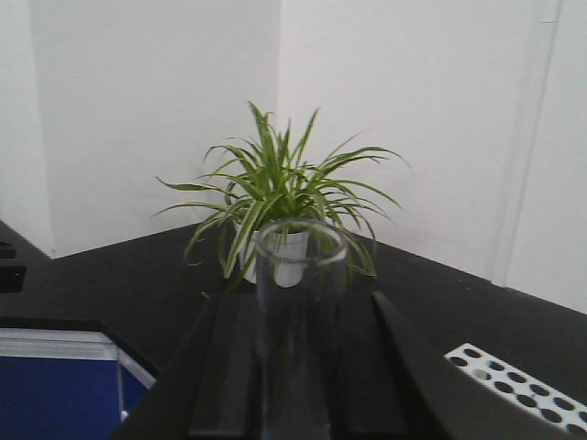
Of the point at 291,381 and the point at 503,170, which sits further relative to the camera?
the point at 503,170

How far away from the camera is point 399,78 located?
3.711 feet

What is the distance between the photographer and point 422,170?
1.137 meters

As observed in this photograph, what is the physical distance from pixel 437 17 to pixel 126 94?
0.733 meters

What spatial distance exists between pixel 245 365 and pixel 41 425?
1041 mm

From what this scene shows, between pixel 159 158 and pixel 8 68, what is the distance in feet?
1.190

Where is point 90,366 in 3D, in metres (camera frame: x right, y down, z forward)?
(-0.383, 0.303, 0.863)

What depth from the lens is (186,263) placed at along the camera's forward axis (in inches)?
40.74

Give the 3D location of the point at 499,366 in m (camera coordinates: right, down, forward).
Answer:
(0.272, 0.211, 0.602)

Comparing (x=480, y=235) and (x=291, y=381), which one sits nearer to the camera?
(x=291, y=381)

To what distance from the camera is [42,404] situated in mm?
891

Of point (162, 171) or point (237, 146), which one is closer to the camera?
point (162, 171)

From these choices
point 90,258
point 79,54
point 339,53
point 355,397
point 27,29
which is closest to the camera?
point 355,397

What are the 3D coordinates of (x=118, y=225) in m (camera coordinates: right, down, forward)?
(-0.425, 0.048, 1.110)

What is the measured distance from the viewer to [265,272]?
9.9cm

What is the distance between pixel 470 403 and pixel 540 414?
1.879 ft

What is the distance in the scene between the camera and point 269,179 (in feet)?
3.124

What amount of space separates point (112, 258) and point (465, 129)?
0.858 meters

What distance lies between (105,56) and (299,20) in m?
0.571

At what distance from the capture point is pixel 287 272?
9.7 cm

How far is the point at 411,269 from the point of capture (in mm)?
1097

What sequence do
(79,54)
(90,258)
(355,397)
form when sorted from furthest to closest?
1. (90,258)
2. (79,54)
3. (355,397)

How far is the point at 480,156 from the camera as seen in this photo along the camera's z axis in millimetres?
1035
